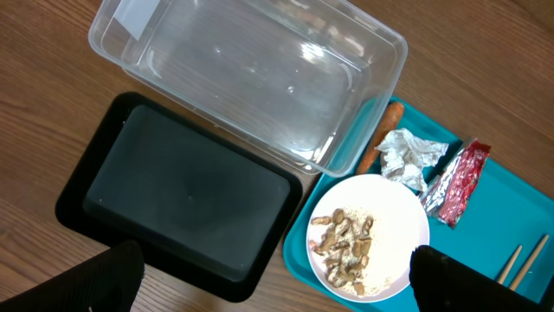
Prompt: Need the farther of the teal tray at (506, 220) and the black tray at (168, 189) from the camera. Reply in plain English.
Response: The more distant is the teal tray.

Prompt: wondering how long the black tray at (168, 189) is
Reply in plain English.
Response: 11.2 inches or so.

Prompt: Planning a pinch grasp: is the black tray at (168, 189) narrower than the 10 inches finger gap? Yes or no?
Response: yes

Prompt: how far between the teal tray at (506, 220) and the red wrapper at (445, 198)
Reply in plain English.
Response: Close to 5.8 inches.

